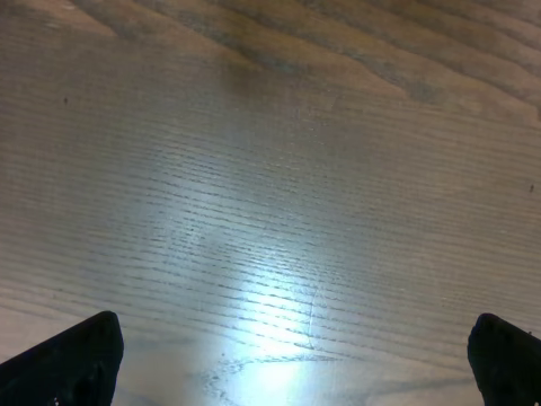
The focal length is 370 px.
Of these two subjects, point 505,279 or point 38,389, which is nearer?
point 38,389

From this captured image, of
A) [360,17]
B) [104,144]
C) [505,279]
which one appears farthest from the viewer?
[505,279]

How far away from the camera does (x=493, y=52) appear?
200mm

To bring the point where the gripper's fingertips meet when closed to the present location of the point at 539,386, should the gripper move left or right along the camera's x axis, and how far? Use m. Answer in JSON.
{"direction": "right", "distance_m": 0.047}

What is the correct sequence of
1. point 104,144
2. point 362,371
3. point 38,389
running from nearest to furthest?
1. point 38,389
2. point 104,144
3. point 362,371

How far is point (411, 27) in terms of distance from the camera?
197mm

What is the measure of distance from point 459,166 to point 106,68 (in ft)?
0.700

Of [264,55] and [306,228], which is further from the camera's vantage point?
[306,228]

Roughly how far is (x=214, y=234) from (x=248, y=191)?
35 mm

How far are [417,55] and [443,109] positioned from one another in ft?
0.115

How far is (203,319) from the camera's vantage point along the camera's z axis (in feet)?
0.830

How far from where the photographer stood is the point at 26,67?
0.204m

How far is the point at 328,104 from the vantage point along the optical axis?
20.9 centimetres

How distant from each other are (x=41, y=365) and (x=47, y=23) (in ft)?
0.629

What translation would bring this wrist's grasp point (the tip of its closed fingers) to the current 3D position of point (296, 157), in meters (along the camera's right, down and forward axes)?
(0.011, -0.061, 0.124)

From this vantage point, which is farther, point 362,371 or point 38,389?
point 362,371

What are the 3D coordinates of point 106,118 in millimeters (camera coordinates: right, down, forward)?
(-93, -48, 212)

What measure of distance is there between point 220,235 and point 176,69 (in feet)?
0.329

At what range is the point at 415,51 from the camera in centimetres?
20.0

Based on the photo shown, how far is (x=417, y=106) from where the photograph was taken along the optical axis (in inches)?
8.25

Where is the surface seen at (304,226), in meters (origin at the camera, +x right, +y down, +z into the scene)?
(0.022, 0.015, 0.232)

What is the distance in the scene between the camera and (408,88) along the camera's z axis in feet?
0.678

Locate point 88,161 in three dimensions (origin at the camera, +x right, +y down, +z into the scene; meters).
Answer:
(-0.106, -0.024, 0.220)

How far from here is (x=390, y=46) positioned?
20.0 cm

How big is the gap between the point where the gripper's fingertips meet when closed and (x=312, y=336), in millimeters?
175

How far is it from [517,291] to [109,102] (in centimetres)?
29.3

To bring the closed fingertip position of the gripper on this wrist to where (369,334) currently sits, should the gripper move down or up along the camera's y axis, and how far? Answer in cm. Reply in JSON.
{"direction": "down", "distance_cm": 6.0}
